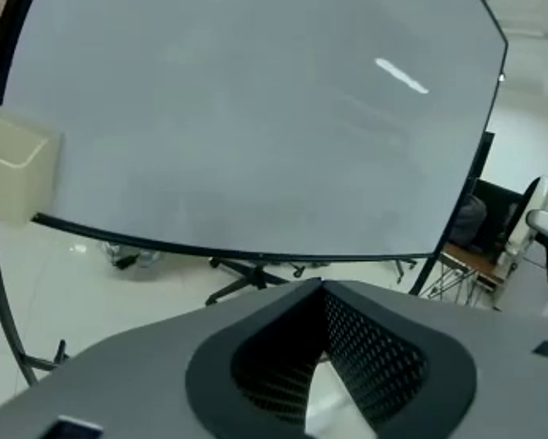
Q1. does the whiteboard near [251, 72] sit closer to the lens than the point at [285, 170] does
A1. Yes

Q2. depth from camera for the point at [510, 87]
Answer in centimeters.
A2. 206.4 cm

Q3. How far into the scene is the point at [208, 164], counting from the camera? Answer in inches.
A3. 15.5 in

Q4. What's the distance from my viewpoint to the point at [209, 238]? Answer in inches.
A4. 18.3 in

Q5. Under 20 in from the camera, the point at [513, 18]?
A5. No

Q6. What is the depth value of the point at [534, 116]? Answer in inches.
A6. 73.2 in

